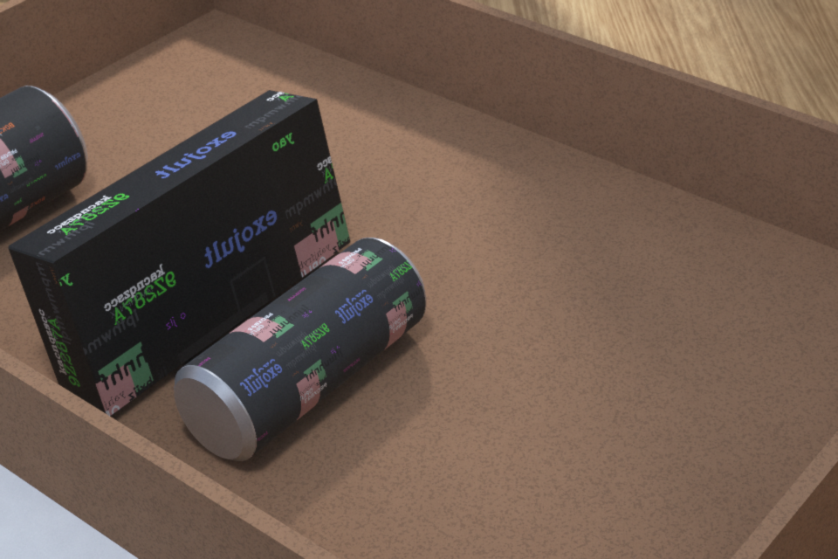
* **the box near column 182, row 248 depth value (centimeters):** 73.8
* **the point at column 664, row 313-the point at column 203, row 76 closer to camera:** point at column 664, row 313
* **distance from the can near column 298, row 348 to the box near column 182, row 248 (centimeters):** 8.7
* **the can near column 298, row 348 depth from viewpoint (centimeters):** 69.9
